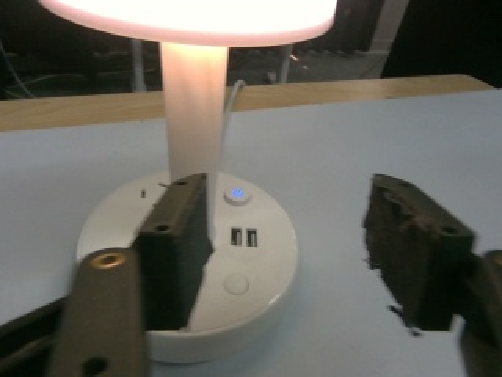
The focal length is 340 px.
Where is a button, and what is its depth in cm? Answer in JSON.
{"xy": [236, 283], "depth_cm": 16.2}
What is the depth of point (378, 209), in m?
0.098
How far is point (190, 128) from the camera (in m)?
0.131
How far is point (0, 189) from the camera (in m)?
0.226
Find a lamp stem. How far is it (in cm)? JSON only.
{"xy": [193, 63], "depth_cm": 11.6}
